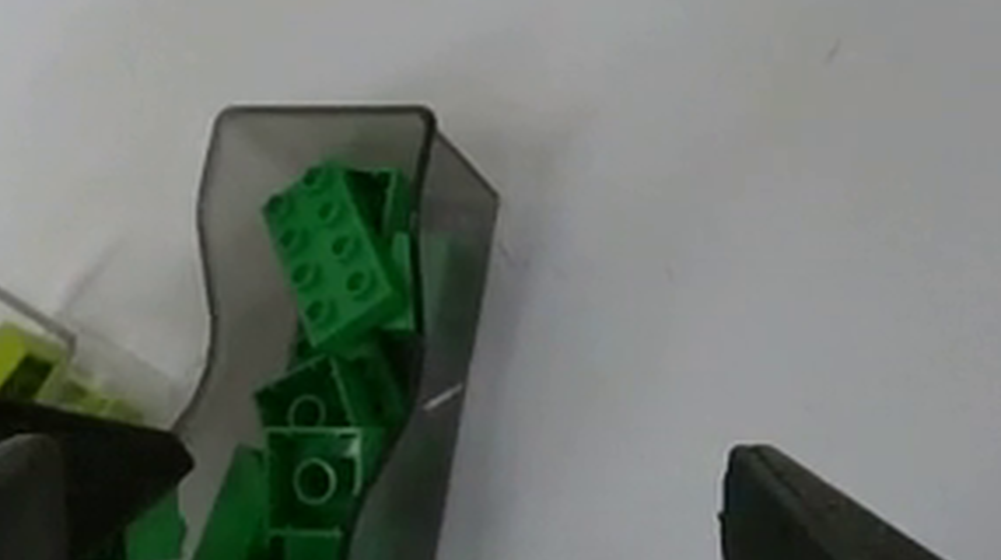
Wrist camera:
Is the green lego at (334, 264) under 3in across? Reply YES or NO.
Answer:
YES
Which way in the image, up or down, should the robot move the dark grey container at (264, 141) to put it at the green lego at (334, 264)?
Answer:
down
